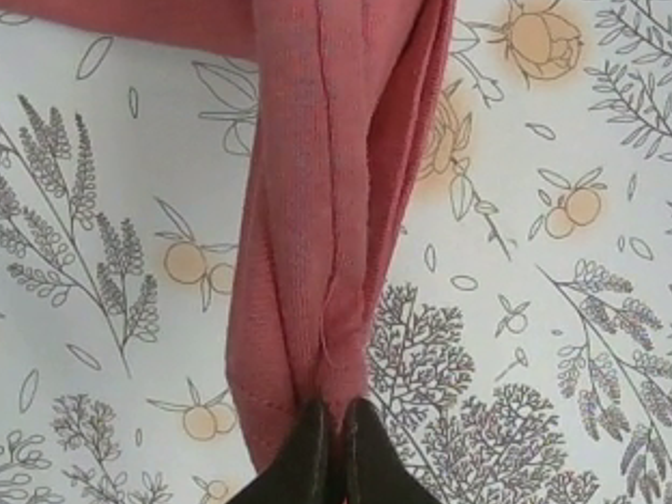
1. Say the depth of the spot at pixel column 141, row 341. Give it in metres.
around 0.228 metres
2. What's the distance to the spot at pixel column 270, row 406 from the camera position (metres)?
around 0.155 metres
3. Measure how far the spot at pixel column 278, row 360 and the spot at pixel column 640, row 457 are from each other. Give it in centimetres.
around 15.1 centimetres
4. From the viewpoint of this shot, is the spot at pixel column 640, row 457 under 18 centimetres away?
no
